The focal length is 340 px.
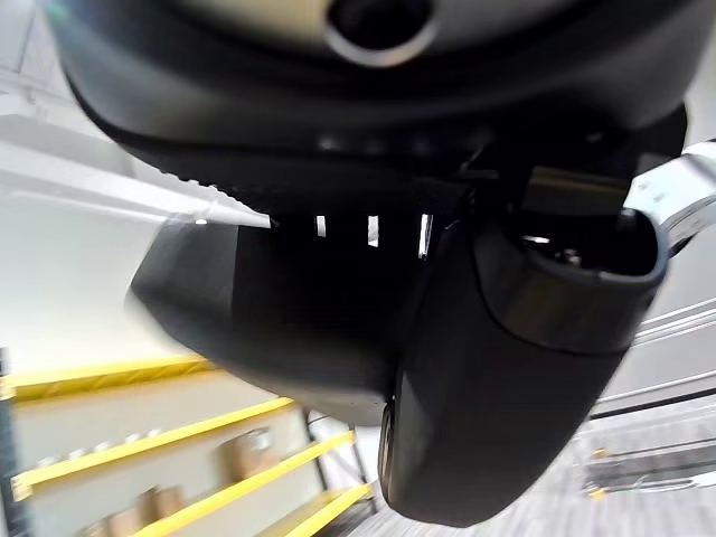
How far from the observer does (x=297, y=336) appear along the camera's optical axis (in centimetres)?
8.1

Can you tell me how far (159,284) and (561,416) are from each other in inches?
3.79

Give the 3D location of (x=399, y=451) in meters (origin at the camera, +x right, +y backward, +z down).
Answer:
(0.006, -0.084, 0.042)

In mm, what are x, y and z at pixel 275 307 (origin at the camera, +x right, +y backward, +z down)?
(-24, -81, 6)

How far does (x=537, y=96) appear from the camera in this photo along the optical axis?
44 millimetres

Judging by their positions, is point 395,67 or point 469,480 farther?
point 469,480

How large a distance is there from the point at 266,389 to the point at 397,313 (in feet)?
0.15

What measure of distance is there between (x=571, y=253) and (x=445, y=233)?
2.2 centimetres

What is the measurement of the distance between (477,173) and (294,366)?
60 millimetres

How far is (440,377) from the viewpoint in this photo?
0.07m

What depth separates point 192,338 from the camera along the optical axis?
0.09 m

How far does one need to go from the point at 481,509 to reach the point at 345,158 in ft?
0.29

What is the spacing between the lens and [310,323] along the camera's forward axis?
3.16 inches

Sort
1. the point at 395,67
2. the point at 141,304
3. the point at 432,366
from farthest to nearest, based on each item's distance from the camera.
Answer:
the point at 141,304
the point at 432,366
the point at 395,67

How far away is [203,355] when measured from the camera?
0.291ft

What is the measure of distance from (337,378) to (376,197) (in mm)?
46

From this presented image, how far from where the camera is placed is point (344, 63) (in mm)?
44

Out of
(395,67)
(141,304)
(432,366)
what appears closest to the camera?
(395,67)

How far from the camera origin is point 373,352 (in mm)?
79

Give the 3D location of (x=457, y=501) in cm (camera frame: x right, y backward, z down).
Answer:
(2.1, -8.5, 5.5)

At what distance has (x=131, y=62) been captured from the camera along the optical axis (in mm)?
45

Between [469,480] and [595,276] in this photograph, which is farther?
[469,480]

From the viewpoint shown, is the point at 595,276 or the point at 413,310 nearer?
the point at 595,276
